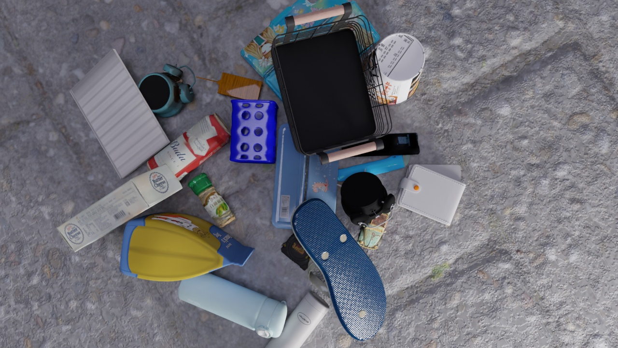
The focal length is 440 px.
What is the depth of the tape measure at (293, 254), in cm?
86.2
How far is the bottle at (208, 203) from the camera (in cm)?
86.6
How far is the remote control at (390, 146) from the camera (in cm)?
86.2
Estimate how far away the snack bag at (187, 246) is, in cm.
80.7
